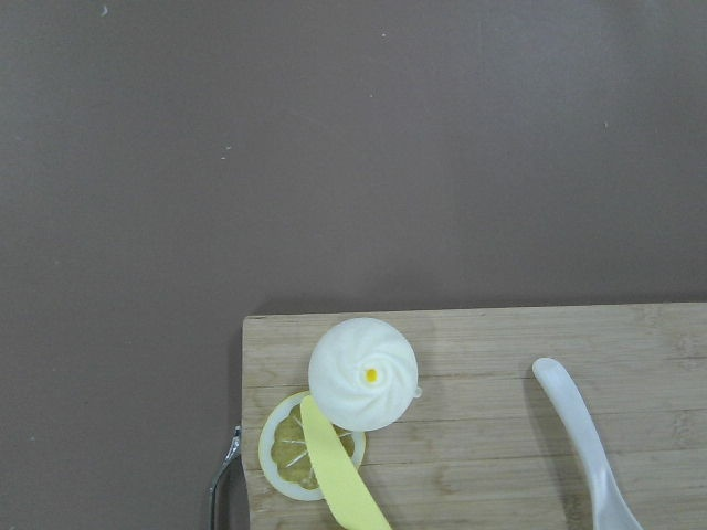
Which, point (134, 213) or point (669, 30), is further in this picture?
point (669, 30)

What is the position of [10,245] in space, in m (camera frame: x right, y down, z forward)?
(-0.206, -0.013, 0.307)

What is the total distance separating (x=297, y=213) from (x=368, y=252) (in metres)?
0.05

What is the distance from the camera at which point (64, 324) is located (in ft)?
1.00

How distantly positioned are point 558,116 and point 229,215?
22.6cm

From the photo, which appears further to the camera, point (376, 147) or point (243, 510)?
point (376, 147)

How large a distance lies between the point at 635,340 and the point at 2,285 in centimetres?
38.1

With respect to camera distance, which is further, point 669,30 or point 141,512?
point 669,30

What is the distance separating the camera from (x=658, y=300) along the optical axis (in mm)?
331

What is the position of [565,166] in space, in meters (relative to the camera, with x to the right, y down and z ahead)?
(0.139, -0.067, 0.340)

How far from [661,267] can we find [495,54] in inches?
7.03

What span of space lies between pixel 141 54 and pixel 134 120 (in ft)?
0.15

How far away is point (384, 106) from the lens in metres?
0.34

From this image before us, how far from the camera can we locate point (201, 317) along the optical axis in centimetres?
31.0

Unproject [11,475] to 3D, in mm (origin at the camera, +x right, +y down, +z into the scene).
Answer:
(-195, 118, 290)

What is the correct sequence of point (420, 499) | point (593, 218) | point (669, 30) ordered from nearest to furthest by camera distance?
point (420, 499)
point (593, 218)
point (669, 30)

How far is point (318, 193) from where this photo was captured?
1.067 ft

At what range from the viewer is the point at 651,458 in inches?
11.84

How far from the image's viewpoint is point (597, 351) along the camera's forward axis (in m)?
0.31

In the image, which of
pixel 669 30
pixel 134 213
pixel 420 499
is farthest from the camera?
pixel 669 30

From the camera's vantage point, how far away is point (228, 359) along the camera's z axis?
0.31 meters

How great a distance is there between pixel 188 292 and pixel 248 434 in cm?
9.2

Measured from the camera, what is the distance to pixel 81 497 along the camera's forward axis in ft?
0.95
